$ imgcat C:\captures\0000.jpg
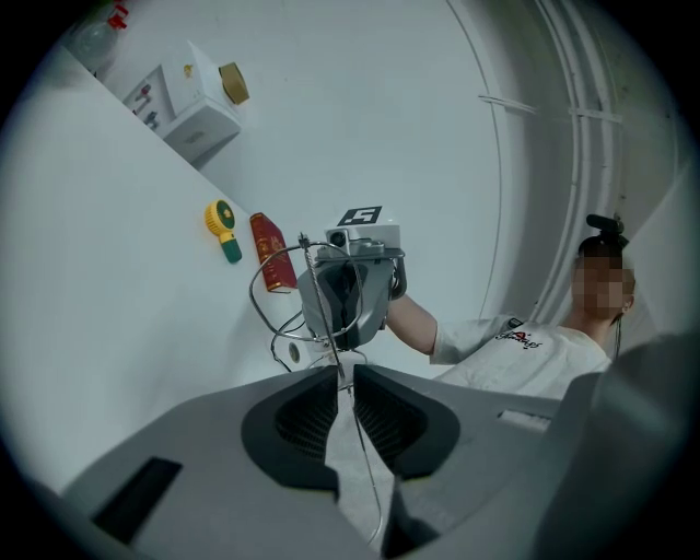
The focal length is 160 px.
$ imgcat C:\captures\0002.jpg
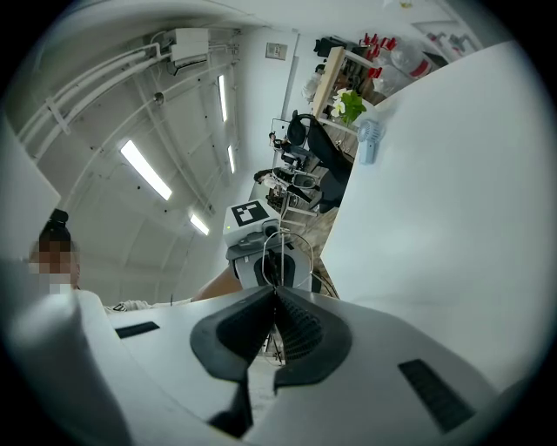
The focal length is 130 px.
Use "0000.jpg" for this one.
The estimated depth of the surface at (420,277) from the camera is 0.874m.
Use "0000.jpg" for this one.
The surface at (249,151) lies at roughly 0.517m from the camera.
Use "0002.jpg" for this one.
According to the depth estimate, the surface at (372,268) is 0.248m from the camera.
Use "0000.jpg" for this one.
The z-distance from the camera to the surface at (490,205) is 0.831m.
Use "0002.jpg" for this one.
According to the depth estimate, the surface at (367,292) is 0.239m from the camera.
